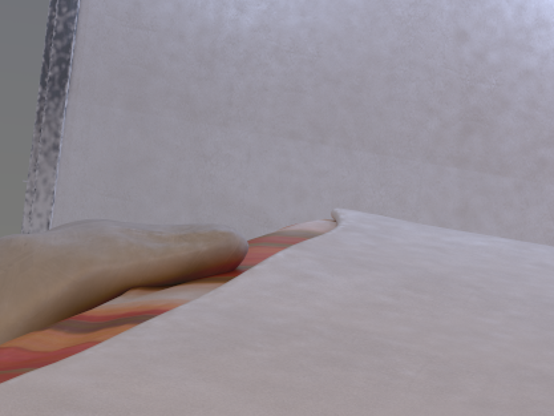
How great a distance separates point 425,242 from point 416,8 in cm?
164

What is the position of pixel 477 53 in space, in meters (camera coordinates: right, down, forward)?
(0.54, -0.41, 3.14)

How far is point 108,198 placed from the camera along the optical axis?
11.5ft

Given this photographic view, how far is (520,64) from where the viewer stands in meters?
3.12

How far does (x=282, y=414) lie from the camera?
84cm

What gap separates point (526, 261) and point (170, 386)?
0.86m

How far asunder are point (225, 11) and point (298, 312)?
2279 mm

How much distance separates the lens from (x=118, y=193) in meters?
3.48

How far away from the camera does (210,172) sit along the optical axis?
3.40 meters

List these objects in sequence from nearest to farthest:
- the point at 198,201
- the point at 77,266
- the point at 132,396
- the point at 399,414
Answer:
the point at 132,396 < the point at 399,414 < the point at 77,266 < the point at 198,201

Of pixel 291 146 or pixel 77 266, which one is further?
pixel 291 146

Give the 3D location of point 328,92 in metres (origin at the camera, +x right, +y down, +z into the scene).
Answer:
(0.14, -0.32, 3.27)

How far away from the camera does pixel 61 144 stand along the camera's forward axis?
3.52 m

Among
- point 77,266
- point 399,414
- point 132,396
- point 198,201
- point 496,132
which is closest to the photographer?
point 132,396

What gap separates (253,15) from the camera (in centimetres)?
331

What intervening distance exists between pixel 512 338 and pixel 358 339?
0.18m

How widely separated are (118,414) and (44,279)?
0.57m

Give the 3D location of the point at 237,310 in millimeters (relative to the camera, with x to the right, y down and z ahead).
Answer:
(-38, 98, 1139)

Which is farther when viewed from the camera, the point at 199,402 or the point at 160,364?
the point at 160,364

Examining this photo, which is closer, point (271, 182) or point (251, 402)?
point (251, 402)

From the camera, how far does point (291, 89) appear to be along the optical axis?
330 cm

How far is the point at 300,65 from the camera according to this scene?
10.8 ft

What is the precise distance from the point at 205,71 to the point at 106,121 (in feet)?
1.12
